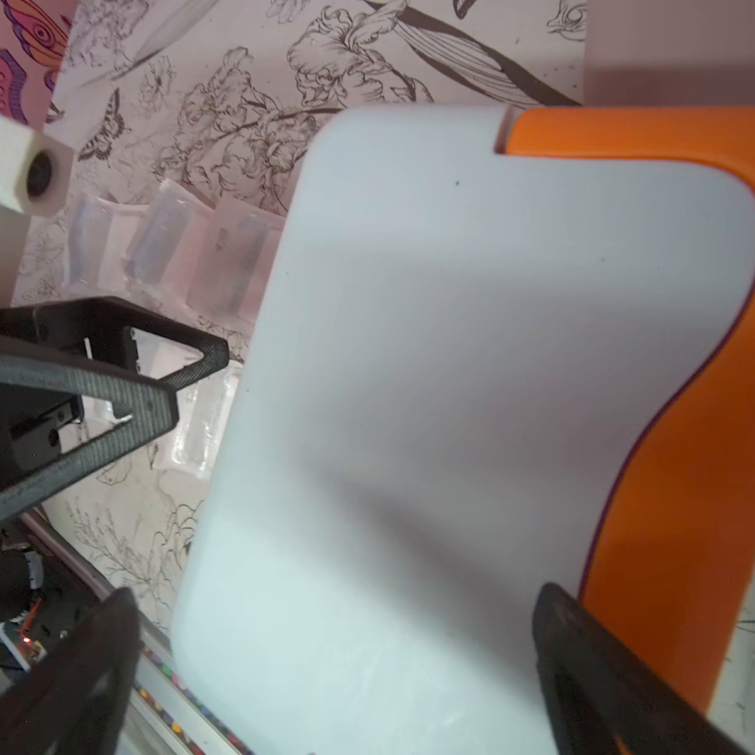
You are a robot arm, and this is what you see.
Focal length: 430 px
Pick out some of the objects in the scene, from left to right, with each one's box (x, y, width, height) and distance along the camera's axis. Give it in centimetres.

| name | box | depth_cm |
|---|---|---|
| clear plastic container | [65, 194, 83, 100] | 45.3 |
| clear plastic container | [125, 179, 89, 139] | 40.6 |
| clear plastic container | [187, 197, 97, 138] | 37.0 |

